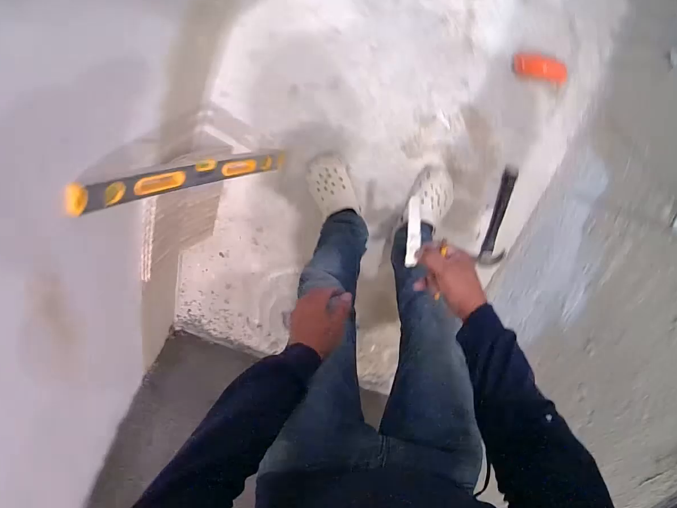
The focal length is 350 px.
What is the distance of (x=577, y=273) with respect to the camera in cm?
70.3

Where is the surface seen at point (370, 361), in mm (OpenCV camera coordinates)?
(126, 426, 1349)

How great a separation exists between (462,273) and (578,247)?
495 millimetres

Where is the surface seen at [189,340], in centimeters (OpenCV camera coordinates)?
(-62.4, 36.8, 135.2)

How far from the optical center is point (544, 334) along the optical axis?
0.76 meters

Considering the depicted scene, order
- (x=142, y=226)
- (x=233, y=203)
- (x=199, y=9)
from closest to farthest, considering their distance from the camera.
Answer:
(x=199, y=9), (x=142, y=226), (x=233, y=203)

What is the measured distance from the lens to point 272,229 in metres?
1.08

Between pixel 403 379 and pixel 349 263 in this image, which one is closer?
pixel 403 379

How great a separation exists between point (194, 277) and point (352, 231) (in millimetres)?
657

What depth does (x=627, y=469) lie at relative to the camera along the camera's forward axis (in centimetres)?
35.3

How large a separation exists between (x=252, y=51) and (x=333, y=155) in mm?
359

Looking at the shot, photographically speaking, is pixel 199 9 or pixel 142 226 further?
pixel 142 226

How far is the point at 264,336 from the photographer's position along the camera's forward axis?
4.293 feet

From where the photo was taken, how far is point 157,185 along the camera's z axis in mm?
574

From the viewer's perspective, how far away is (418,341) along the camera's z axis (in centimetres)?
61.5

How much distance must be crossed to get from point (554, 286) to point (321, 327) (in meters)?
0.62

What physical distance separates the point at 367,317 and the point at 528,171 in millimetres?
751

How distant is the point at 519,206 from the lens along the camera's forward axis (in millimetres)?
934

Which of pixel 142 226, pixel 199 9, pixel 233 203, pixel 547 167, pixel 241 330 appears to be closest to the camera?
pixel 199 9

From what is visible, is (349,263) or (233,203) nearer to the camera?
(349,263)

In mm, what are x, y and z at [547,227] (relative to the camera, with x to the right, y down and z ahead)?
(589, -67, 865)

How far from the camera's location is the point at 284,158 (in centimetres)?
95.7

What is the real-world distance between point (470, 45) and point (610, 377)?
2.797 feet
